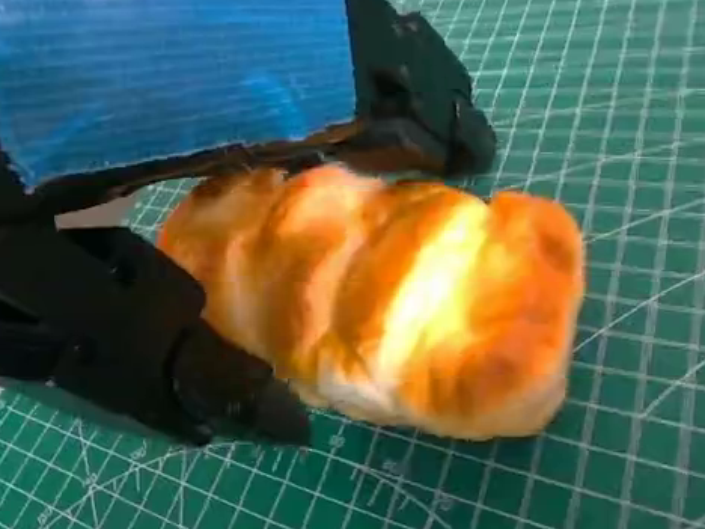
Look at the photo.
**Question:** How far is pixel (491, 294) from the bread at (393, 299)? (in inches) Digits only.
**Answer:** 0.8

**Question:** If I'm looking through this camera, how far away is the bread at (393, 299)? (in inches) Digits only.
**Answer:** 4.8

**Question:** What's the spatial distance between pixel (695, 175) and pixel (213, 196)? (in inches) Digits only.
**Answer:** 5.1

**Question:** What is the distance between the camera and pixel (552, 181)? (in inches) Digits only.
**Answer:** 6.8

